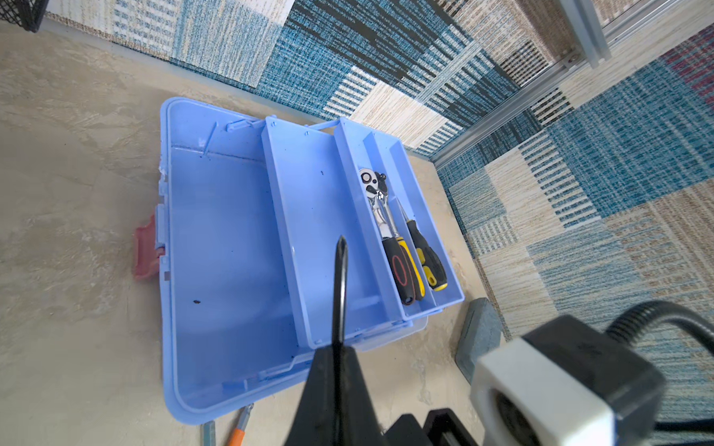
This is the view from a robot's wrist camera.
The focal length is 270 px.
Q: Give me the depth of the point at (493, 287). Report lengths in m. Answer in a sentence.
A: The point at (493, 287) is at a depth of 0.721 meters.
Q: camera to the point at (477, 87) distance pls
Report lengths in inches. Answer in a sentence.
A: The point at (477, 87) appears at a camera distance of 24.4 inches.
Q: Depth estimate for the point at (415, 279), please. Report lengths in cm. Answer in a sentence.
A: In this image, the depth of the point at (415, 279) is roughly 30.3 centimeters.
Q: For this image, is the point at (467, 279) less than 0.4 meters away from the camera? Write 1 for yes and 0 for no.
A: 0
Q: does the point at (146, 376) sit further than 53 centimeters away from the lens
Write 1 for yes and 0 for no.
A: 0
